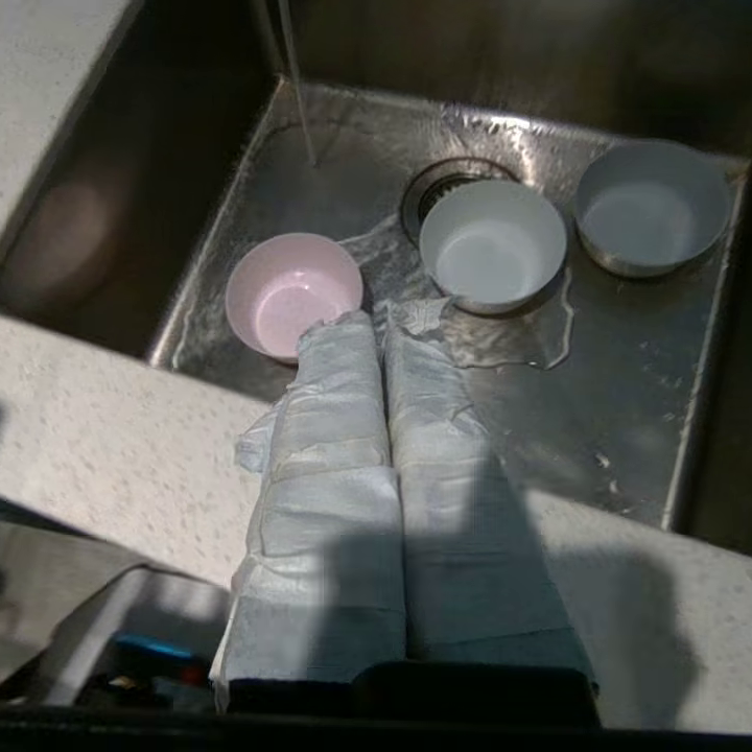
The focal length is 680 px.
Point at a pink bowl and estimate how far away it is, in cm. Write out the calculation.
Position in the image: (294, 294)
Edges: (237, 336), (342, 246)
Apparent span = sqrt((342 - 237)^2 + (336 - 246)^2) = 138 px
Physical span ≈ 12.4 cm
Distance = focal length * physical span / apparent span = 680 * 12.4 / 138 = 61.1 cm
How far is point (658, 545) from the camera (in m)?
0.30
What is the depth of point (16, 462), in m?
0.36
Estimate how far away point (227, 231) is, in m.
0.67
